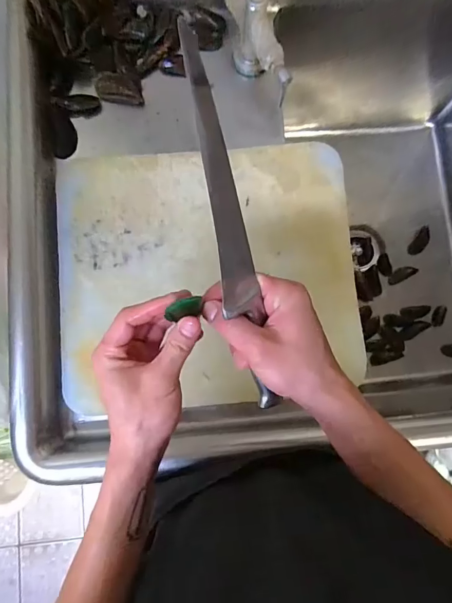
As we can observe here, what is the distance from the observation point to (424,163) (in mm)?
957

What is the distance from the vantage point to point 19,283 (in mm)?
496

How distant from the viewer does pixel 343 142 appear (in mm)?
973

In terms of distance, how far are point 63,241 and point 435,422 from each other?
34.42 inches

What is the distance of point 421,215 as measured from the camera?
3.037 feet

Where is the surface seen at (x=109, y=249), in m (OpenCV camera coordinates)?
(-0.157, -0.070, 0.537)

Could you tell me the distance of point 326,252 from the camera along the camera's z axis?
1.785 ft

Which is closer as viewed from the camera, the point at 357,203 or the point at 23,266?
the point at 23,266

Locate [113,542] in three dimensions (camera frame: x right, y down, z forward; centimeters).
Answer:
(-8.8, 18.9, 31.2)

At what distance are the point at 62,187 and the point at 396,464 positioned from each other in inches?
19.83

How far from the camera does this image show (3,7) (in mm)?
551

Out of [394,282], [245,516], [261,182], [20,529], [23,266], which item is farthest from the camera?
[20,529]

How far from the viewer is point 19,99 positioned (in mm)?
527

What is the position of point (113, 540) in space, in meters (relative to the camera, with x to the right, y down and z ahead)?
(-0.088, 0.187, 0.312)

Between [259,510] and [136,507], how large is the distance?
0.326 ft

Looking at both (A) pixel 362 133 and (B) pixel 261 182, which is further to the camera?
(A) pixel 362 133

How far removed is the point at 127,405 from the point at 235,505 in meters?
0.122

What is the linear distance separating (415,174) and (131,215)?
0.737m

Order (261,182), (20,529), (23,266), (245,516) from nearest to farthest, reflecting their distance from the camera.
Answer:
(245,516), (23,266), (261,182), (20,529)

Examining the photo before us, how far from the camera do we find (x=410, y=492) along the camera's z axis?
0.313 meters

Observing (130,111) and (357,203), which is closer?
(130,111)

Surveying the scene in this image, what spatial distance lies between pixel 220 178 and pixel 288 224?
11.10 inches

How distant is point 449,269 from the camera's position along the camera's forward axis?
0.896 metres
